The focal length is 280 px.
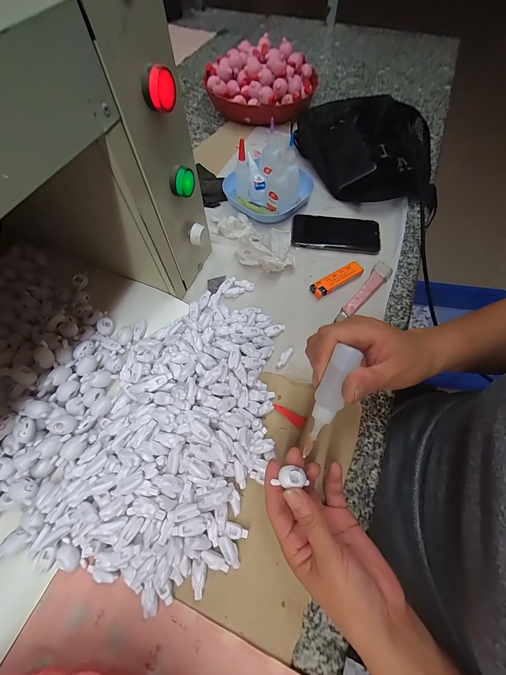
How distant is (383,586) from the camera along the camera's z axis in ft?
0.70

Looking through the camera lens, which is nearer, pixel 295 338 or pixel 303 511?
pixel 303 511

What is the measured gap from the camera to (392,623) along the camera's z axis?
7.87 inches

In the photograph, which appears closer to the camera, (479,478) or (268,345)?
(479,478)

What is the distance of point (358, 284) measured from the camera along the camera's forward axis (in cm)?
39.9

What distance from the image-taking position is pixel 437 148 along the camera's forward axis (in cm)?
54.6

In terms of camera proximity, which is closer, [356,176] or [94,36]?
[94,36]

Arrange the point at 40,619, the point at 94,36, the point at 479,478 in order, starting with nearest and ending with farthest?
the point at 94,36 < the point at 479,478 < the point at 40,619

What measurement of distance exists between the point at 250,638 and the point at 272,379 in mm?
232

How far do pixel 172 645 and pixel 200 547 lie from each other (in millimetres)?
75

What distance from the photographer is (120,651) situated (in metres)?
0.23

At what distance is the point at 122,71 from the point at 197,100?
61.7cm

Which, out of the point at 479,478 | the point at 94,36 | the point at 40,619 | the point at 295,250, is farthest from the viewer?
the point at 295,250

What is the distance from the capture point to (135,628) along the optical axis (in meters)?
0.24

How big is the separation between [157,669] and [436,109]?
0.99 m

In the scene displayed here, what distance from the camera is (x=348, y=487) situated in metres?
0.29

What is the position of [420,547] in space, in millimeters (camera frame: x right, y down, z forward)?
(162, 203, 267)

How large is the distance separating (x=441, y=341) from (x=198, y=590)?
0.32m

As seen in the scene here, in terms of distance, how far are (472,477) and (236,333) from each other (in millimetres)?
260

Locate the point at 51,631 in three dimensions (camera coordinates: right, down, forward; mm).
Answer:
(-175, 255, 240)

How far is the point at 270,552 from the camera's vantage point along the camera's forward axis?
26.3cm

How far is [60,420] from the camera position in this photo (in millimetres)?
274

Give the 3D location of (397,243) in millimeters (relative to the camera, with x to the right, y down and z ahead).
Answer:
(226, -148, 434)
